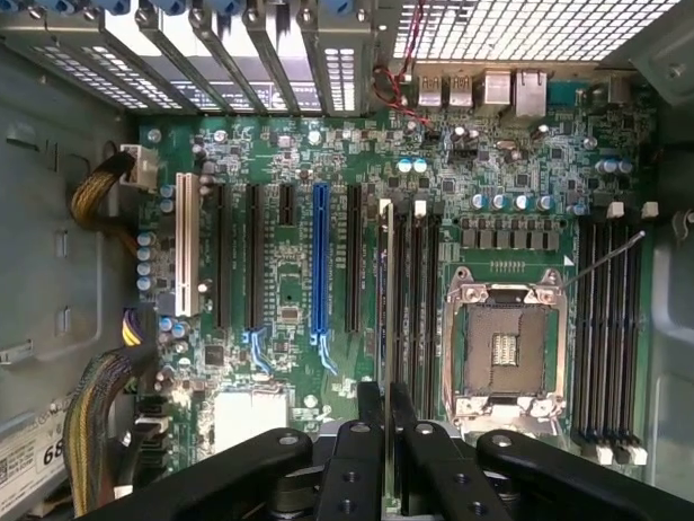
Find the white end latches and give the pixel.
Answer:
[421, 209]

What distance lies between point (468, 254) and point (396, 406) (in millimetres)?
164

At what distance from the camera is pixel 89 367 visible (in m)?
0.20

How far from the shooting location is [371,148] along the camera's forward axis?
27.4 cm

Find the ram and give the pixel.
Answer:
(384,291)

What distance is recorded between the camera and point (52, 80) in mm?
208

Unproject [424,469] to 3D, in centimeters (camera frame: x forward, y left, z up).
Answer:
(8.9, -1.6, -4.2)

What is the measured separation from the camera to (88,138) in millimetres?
238

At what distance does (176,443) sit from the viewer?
282 mm

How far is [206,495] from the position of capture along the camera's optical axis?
0.08 meters

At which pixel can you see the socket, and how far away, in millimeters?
[501, 347], 275 millimeters

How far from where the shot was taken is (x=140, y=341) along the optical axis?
23.8cm

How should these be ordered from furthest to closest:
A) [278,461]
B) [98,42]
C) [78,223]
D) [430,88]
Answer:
1. [430,88]
2. [78,223]
3. [98,42]
4. [278,461]

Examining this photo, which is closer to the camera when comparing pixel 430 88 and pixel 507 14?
pixel 507 14

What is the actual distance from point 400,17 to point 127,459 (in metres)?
0.26

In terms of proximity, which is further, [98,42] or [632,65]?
[632,65]

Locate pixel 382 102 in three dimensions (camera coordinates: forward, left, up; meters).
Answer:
(0.268, -0.022, 0.096)

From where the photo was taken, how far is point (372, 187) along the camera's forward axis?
0.899ft

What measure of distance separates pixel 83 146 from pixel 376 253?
173 mm

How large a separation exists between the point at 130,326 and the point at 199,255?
0.06 meters
